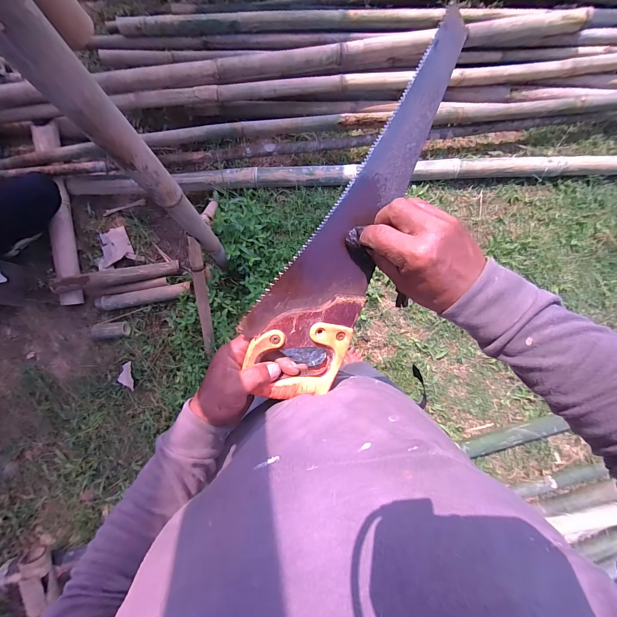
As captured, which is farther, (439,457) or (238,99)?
(238,99)

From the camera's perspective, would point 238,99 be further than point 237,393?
Yes

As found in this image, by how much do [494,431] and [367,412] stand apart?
4.350 ft

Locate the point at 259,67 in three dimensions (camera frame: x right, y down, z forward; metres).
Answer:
(-0.215, -1.049, 1.265)

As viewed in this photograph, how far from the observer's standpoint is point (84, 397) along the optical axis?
1357 millimetres

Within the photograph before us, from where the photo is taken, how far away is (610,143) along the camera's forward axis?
57.63 inches

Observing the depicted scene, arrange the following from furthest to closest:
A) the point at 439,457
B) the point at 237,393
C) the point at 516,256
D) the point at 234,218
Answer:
the point at 516,256
the point at 234,218
the point at 237,393
the point at 439,457

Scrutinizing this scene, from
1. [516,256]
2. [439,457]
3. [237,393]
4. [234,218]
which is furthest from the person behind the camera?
[516,256]

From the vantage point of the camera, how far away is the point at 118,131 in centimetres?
40.1

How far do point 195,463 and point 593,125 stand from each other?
2.20 m

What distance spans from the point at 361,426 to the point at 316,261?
0.581ft

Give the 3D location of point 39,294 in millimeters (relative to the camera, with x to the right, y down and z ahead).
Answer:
(-1310, -68, 1434)

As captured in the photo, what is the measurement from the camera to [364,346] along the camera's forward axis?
1.32m

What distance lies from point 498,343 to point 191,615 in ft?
0.93

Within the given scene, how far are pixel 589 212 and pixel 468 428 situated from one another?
45.83 inches

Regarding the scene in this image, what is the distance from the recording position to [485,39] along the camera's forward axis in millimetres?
1353

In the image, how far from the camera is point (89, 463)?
1352mm

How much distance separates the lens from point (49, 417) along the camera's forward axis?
53.42 inches

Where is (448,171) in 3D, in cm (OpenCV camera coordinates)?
(63.9, -62.6, 133.9)

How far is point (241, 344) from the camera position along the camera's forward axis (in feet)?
1.14

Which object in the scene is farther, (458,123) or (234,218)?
(458,123)

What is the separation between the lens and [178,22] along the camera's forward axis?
1.30m

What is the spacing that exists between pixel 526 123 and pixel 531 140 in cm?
12.8
